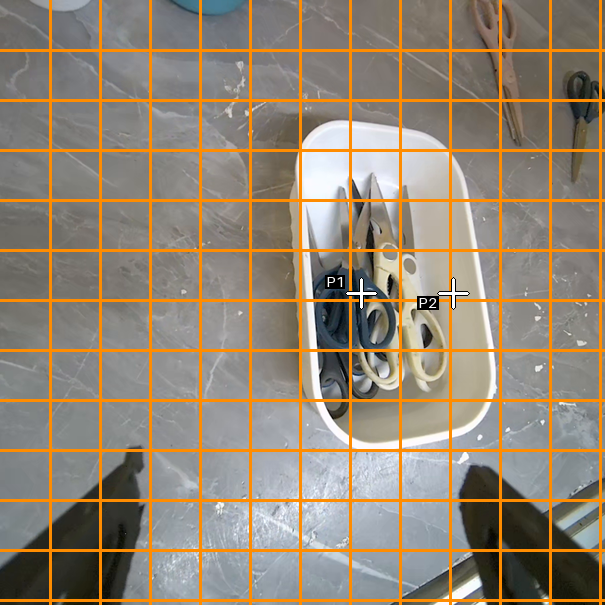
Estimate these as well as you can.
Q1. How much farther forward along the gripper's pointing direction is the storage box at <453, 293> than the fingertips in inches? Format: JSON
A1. {"result_in": 8.7}

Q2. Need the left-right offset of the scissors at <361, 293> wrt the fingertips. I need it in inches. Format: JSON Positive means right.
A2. {"right_in": 2.1}

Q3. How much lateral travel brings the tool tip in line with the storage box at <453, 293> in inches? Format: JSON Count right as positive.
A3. {"right_in": 5.7}

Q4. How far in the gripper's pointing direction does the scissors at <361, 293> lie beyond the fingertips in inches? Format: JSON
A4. {"result_in": 7.6}

